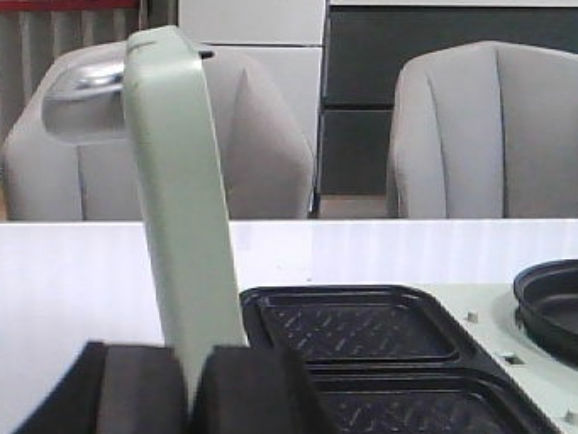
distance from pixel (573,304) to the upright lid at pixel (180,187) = 38.6cm
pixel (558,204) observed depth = 146.6cm
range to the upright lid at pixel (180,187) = 29.9cm
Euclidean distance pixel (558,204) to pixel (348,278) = 79.5cm
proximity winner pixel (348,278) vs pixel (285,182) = pixel (348,278)
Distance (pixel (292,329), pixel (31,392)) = 18.3cm
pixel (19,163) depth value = 122.2cm
